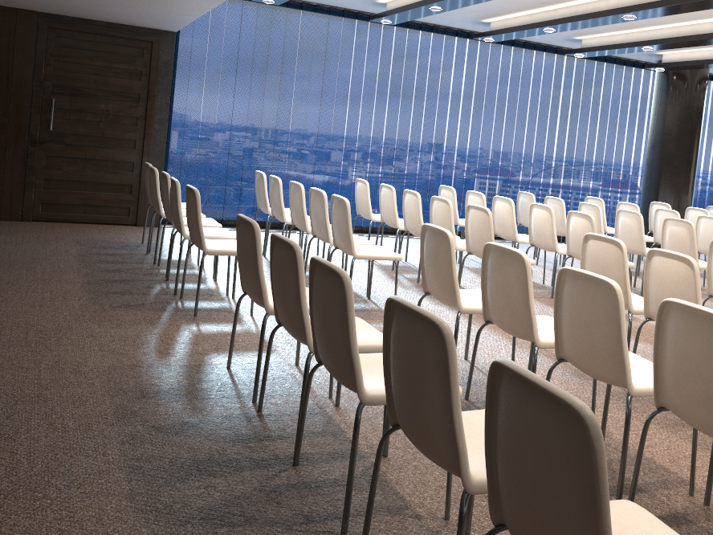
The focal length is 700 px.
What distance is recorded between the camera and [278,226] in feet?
31.9

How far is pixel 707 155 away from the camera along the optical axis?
12.7m

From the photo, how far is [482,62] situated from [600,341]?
824 centimetres

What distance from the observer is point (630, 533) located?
184cm

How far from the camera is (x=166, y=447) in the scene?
3044mm

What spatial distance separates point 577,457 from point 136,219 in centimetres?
800

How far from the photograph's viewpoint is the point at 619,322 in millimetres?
2920

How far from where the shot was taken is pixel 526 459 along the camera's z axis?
5.07ft

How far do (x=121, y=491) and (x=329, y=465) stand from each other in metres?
0.83

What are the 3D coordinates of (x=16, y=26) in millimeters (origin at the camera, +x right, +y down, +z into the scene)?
(-3899, -2735, 7683)

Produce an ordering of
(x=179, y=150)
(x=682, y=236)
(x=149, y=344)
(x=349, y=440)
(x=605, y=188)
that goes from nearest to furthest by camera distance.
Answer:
(x=349, y=440) → (x=149, y=344) → (x=682, y=236) → (x=179, y=150) → (x=605, y=188)

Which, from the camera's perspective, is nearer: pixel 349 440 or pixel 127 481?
pixel 127 481

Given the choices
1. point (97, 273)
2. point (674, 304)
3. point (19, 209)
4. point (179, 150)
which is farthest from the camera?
point (179, 150)

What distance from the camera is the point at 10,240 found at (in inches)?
275

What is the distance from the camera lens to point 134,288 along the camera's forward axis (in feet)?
18.4

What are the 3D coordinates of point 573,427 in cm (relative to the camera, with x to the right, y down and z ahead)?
(42, 31, 144)

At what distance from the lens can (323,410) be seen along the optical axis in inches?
143

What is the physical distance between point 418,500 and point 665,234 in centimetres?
538

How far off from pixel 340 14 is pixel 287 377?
267 inches

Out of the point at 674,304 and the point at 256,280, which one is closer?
the point at 674,304

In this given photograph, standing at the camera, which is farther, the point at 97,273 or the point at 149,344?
the point at 97,273

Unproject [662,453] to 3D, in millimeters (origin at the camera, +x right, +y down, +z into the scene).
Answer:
(1465, 878, 3572)

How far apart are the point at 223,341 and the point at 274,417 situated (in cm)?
119
